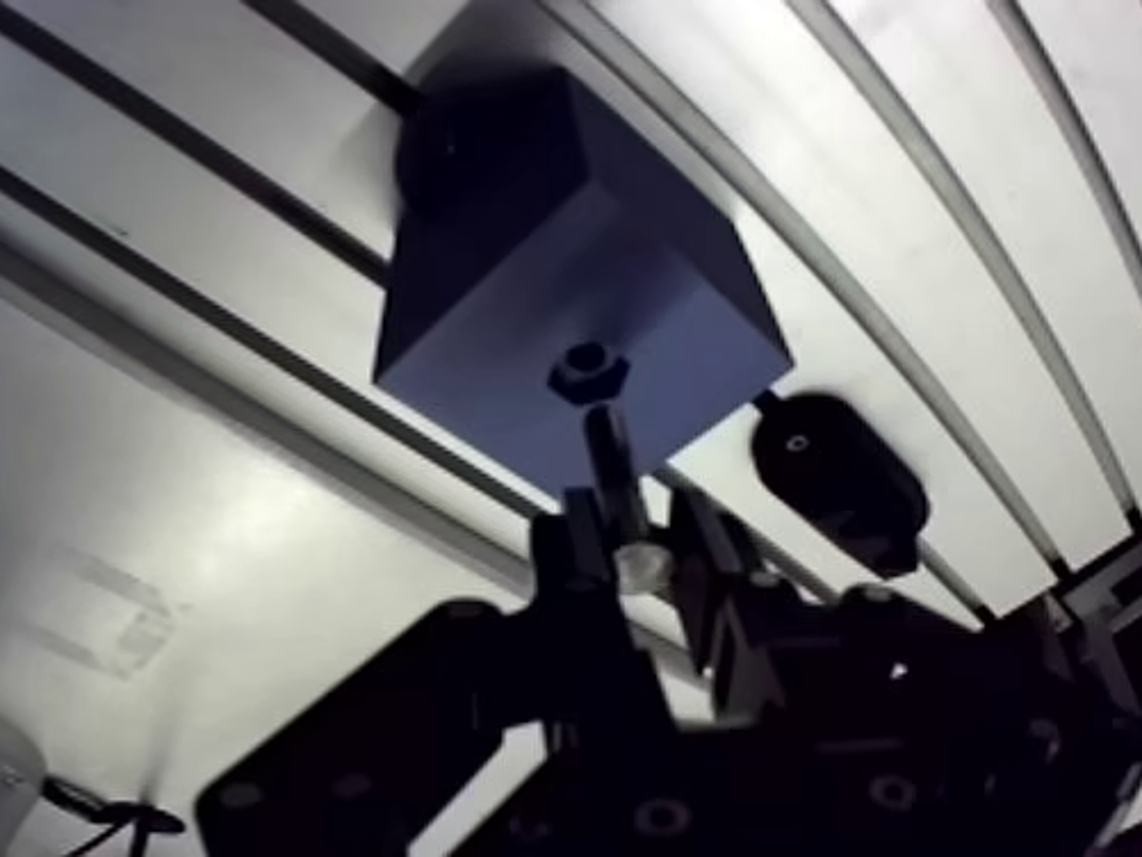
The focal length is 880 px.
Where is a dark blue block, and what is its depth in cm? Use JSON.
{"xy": [566, 249], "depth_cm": 18.4}
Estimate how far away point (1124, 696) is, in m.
2.006
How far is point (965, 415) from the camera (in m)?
0.308
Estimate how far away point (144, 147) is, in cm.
23.8
